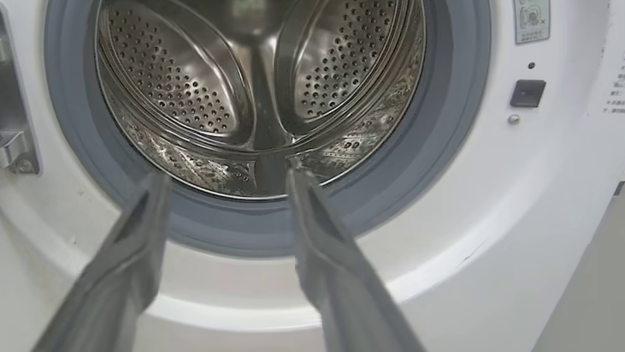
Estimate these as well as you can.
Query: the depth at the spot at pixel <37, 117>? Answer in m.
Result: Around 0.310 m.
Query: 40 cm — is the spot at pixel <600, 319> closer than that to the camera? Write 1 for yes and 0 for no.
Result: 0
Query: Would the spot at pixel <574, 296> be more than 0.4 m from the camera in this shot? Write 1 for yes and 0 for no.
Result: 1
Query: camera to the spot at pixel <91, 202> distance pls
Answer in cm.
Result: About 35.6 cm.
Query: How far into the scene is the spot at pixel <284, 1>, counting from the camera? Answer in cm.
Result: I'd estimate 65.3 cm.
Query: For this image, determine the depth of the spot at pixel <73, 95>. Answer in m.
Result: About 0.305 m.
